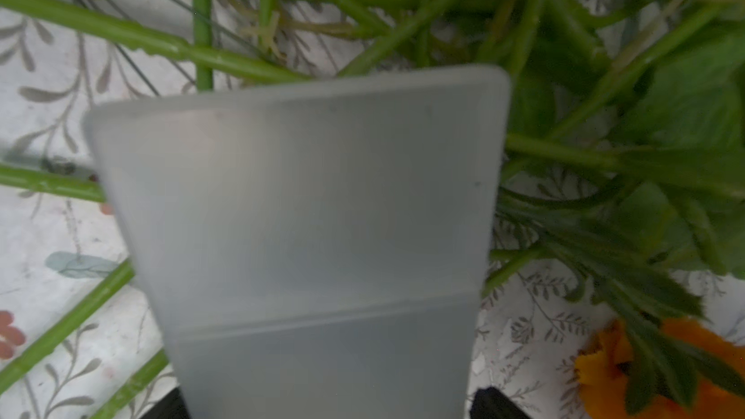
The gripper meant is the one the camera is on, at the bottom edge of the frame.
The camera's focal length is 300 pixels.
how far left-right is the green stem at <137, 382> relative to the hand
0.074 m left
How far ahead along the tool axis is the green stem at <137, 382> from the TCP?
0.012 m
